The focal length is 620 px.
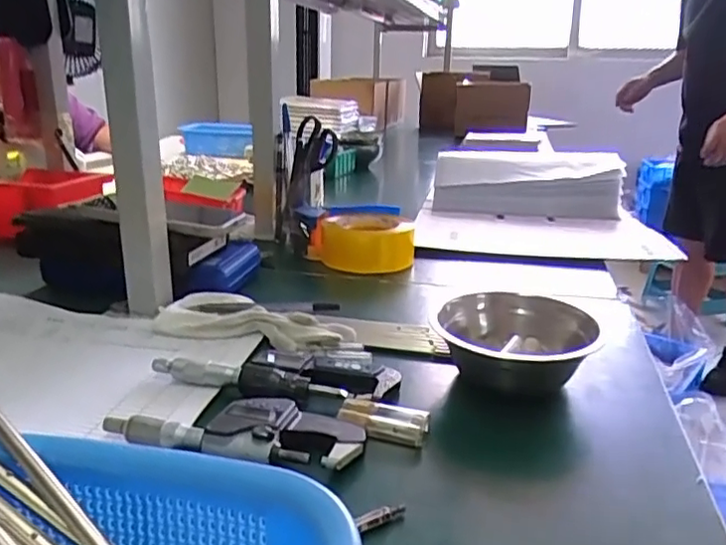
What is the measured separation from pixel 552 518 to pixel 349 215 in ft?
1.533

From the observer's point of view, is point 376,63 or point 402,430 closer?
point 402,430

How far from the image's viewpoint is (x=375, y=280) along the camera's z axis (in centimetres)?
68.0

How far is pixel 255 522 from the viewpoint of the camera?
253 millimetres

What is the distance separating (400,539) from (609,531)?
4.52 inches

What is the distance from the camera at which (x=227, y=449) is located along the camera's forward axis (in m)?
0.364

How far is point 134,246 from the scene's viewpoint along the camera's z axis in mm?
537

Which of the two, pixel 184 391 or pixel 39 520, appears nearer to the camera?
pixel 39 520

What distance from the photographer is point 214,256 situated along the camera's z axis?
24.70 inches

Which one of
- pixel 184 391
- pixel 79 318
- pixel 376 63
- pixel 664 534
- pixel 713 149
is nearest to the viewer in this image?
pixel 664 534

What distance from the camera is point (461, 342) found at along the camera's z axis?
427 millimetres

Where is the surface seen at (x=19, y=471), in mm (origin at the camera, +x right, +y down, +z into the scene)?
(-144, 84, 259)

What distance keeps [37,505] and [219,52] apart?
7.405 ft

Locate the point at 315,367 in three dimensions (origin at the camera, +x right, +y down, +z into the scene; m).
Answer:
(-0.036, 0.071, 0.465)

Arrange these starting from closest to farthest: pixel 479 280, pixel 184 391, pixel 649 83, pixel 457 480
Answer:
pixel 457 480
pixel 184 391
pixel 479 280
pixel 649 83

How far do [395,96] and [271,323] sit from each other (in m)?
1.449

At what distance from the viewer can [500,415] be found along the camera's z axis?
43.4cm

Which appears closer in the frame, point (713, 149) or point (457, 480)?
point (457, 480)

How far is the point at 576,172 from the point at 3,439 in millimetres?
877

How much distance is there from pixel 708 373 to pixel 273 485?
1751mm

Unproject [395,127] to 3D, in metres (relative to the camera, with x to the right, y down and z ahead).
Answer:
(0.108, -0.477, 2.041)

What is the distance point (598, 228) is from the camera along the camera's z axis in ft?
2.941

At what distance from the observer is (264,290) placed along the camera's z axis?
0.658 m
